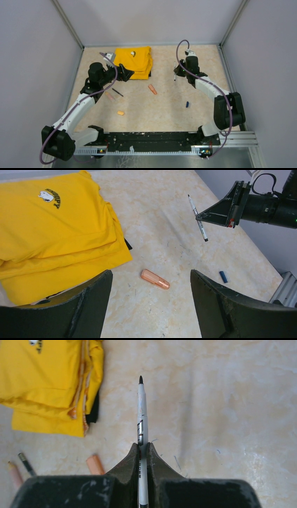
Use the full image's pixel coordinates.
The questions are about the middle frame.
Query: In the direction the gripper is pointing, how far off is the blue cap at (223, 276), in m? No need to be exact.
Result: 0.19 m
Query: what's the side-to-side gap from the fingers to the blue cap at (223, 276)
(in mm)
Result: right 244 mm
